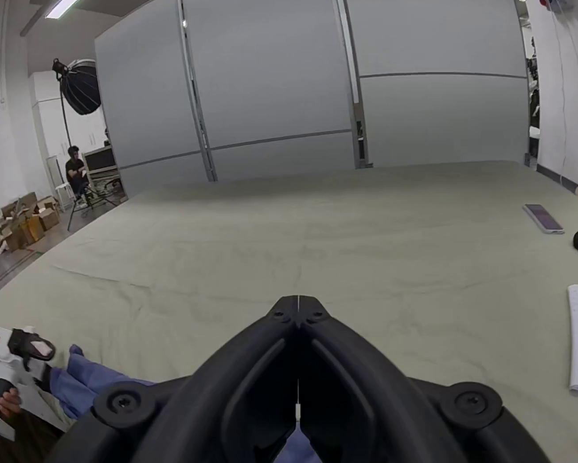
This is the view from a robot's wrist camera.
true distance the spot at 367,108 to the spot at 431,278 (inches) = 46.0
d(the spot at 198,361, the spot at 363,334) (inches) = 10.3
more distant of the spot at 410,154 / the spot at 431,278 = spot at 410,154
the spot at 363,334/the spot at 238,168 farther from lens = spot at 238,168
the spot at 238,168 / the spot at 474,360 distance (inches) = 63.2
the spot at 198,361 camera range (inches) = 14.2
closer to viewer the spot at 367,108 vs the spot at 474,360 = spot at 474,360
